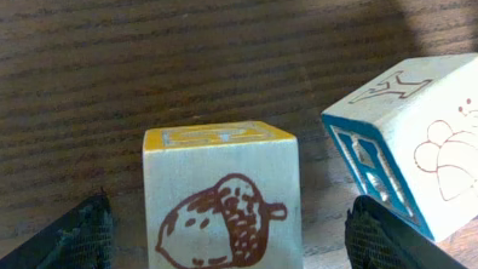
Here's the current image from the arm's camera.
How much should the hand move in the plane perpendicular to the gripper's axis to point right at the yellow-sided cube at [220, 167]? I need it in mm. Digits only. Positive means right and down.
(-1, -24)
